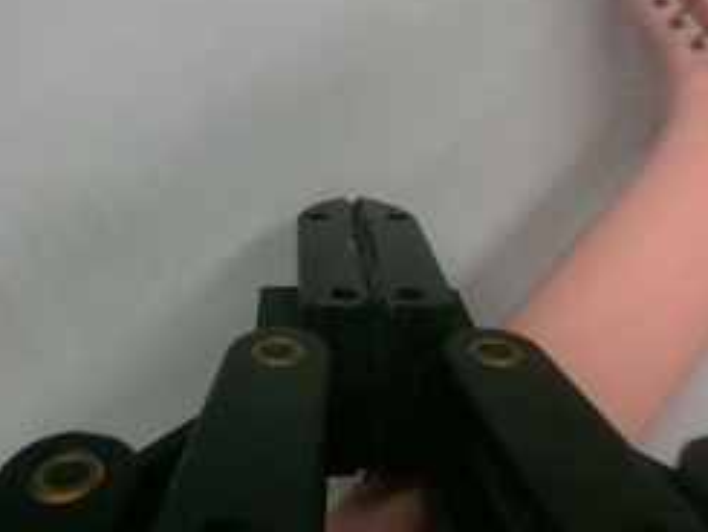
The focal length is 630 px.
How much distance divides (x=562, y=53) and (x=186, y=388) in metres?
0.093

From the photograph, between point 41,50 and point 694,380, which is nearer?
point 694,380

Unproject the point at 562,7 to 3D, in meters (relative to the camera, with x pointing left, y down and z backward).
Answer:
(-0.039, -0.049, -0.122)

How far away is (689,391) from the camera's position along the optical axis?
96mm

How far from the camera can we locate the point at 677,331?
0.088 metres

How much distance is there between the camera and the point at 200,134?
12.0cm

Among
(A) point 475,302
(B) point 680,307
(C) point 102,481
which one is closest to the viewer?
(C) point 102,481

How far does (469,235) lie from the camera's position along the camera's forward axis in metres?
0.114

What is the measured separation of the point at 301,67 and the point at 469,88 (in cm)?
3.2

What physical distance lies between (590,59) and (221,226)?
0.247ft

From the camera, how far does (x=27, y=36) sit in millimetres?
127

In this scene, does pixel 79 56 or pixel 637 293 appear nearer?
pixel 637 293

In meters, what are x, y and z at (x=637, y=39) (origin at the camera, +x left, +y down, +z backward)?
(-0.052, -0.042, -0.121)

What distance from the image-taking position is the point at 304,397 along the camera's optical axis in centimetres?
6.9

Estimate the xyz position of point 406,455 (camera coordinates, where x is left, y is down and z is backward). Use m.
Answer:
(-0.007, 0.025, -0.084)

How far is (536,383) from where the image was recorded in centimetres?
7.3

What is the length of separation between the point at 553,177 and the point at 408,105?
2.9cm

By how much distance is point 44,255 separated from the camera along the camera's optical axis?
0.117 metres

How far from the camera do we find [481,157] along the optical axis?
0.117 meters

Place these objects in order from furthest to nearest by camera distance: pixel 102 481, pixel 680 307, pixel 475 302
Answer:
1. pixel 475 302
2. pixel 680 307
3. pixel 102 481

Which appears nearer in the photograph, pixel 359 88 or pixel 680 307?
pixel 680 307

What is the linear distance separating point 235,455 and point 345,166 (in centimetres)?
7.0
